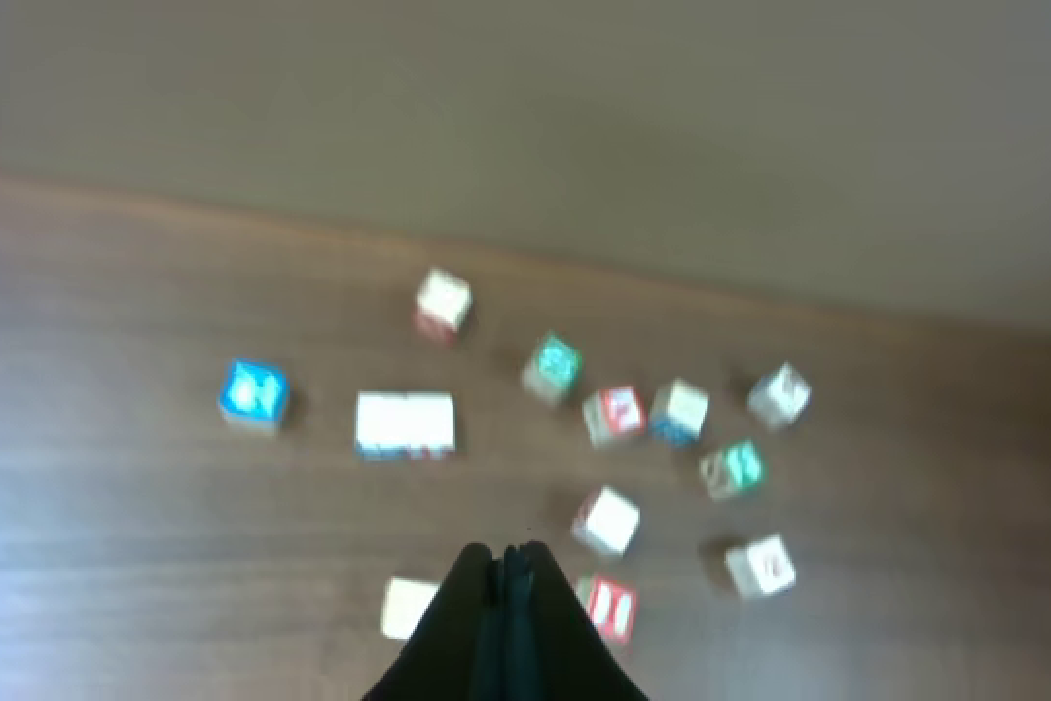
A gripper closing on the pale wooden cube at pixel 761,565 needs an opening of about 0.039 meters.
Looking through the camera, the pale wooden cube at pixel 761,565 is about 0.421 meters away.
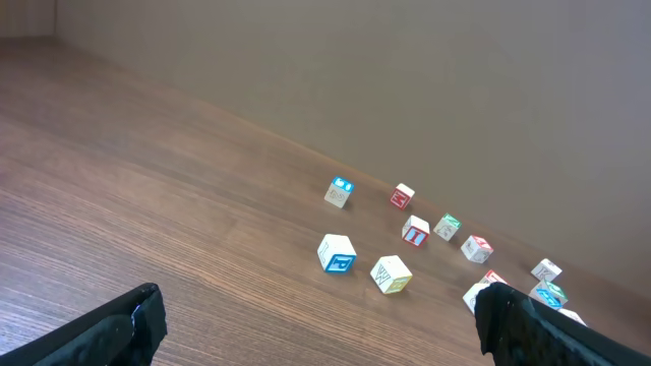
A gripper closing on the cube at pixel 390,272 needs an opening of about 0.043 meters.
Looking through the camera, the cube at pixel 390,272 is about 0.367 meters away.
